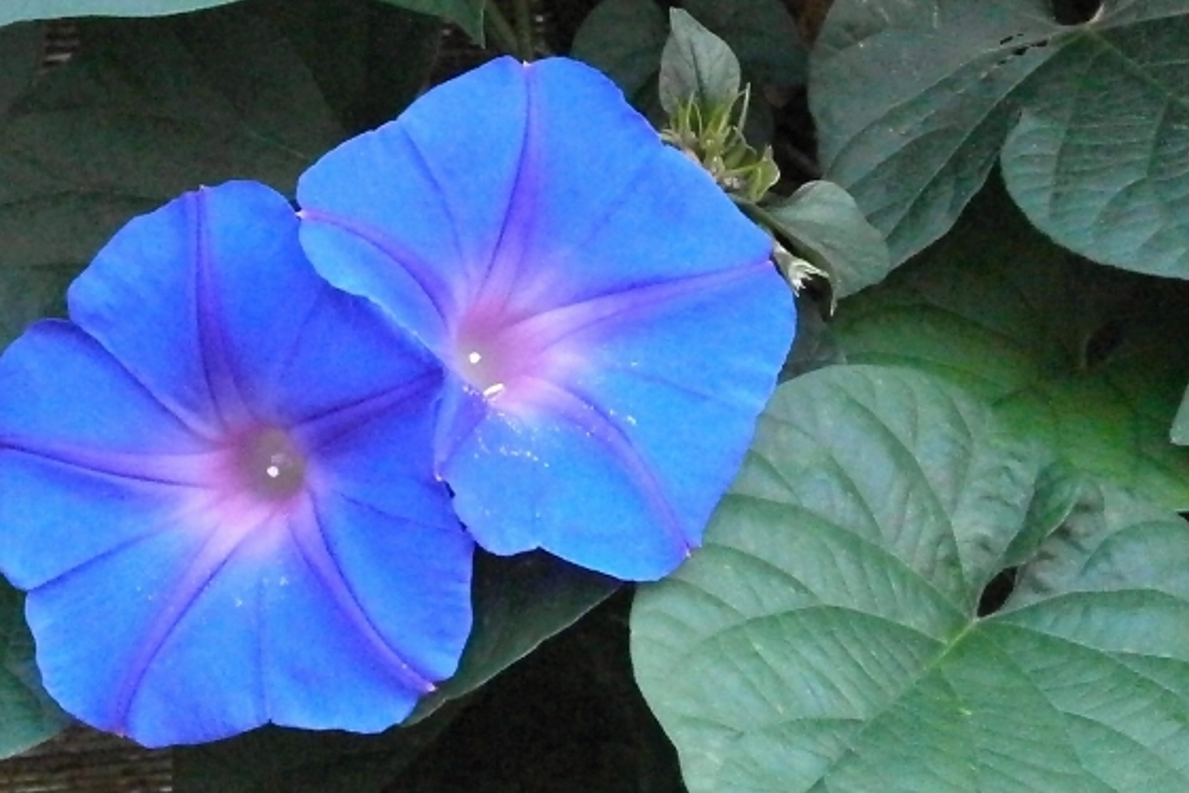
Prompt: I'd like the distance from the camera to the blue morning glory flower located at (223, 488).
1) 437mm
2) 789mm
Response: 1

